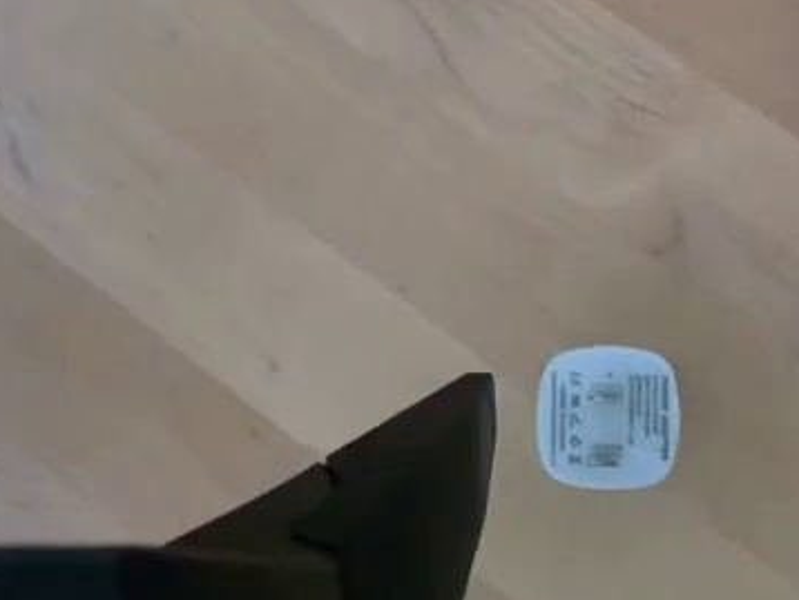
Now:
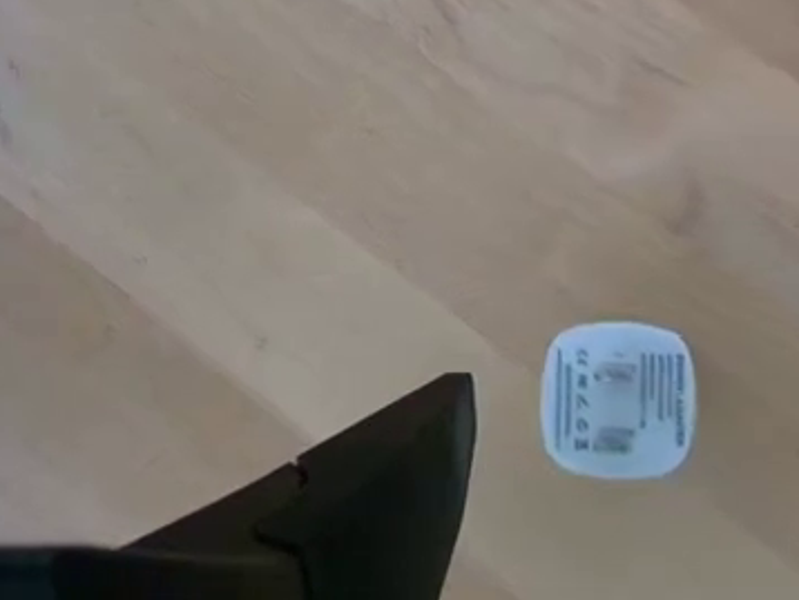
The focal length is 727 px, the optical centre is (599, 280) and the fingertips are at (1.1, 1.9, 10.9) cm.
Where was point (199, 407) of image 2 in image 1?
[209, 425]
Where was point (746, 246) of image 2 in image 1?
[726, 273]
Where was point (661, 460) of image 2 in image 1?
[648, 473]
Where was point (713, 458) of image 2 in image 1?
[696, 471]
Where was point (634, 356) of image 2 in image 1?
[622, 377]
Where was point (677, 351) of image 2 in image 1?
[662, 372]
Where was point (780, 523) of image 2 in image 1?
[760, 530]
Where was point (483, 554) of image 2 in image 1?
[484, 561]
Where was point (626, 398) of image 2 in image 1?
[615, 416]
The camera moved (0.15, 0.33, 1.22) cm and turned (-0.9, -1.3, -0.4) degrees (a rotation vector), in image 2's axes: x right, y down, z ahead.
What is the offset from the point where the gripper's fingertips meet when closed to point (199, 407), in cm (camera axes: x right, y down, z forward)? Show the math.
In image 1: (209, 425)
Lens distortion: small
Corrected for the turn = (209, 425) rotated by (0.9, 1.3, 0.4) degrees = (230, 409)
Disparity in x = 230 − 199 = 31 px
Pixels from centre = 230 − 599 = -369 px
Depth = (focal length × move right − pixels from centre × move ahead) ÷ disparity = (727 × 0.15 − (-369) × 1.22) ÷ 31 = (109.05 − (-450.18)) ÷ 31 = 559.23 ÷ 31 = 18.0 cm
Right of the camera = (x − centre x) × depth ÷ focal length = (199 − 599) × 18.0 ÷ 727 = -9.9 cm
Down from the camera = (y − centre y) × depth ÷ focal length = (407 − 280) × 18.0 ÷ 727 = 3.1 cm
Offset = (right, down, depth) − fingertips = (-9.9, 3.1, 18.0) − (1.1, 1.9, 10.9) = (-11.0, 1.2, 7.1) cm
Between the fingers? no
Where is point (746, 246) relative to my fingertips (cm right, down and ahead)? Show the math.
In image 1: (726, 273)
Lens distortion: small
Corrected for the turn = (726, 273) rotated by (0.9, 1.3, 0.4) degrees = (743, 262)
Disparity in y = 262 − 246 = 16 px
Pixels from centre = 262 − 280 = -18 px
Depth = (focal length × move down − pixels from centre × move ahead) ÷ disparity = (727 × 0.33 − (-18) × 1.22) ÷ 16 = (239.91 − (-21.96)) ÷ 16 = 261.87 ÷ 16 = 16.4 cm
Right of the camera = (x − centre x) × depth ÷ focal length = (746 − 599) × 16.4 ÷ 727 = 3.3 cm
Down from the camera = (y − centre y) × depth ÷ focal length = (246 − 280) × 16.4 ÷ 727 = -0.8 cm
Offset = (right, down, depth) − fingertips = (3.3, -0.8, 16.4) − (1.1, 1.9, 10.9) = (2.2, -2.7, 5.5) cm
Between the fingers? no
